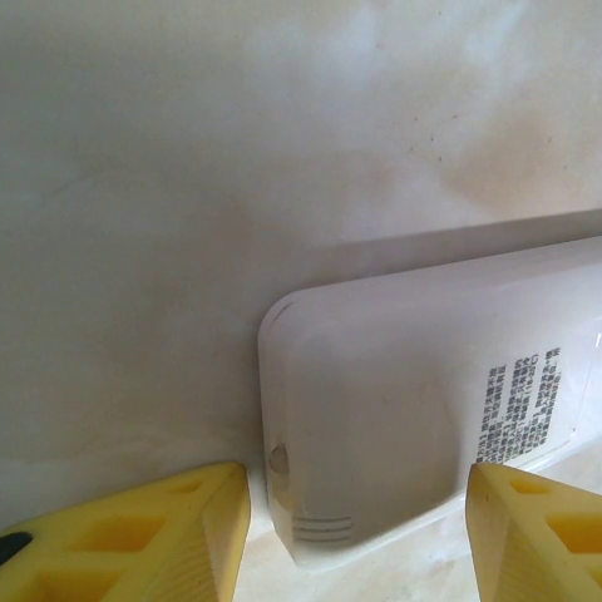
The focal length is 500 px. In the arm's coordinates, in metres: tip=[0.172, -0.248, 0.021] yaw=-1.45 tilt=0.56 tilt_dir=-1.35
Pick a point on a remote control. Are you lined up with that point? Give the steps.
Remote control: at (424, 414)
Going straight down, the gripper lands at: (357, 485)
Offset right in the picture ~ 0.008 m
Offset up in the picture ~ 0.018 m
Picture right, in the arm's axes = (cos(yaw), sin(yaw)) = (cos(-1.45), sin(-1.45)) = (0.121, -0.993)
Picture up, in the arm's axes = (-sin(yaw), cos(yaw)) = (0.993, 0.121)
Move = offset right * picture right + offset up * picture up = 0.008 * (0.121, -0.993) + 0.018 * (0.993, 0.121) = (0.019, -0.006) m
Goal = tip + move = (0.172, -0.248) + (0.019, -0.006) = (0.191, -0.254) m
Distance to move = sqrt(0.019**2 + (-0.006)**2) = 0.01992 m
Lined up (within 0.02 m)? 0.01992 < 0.02, so yes
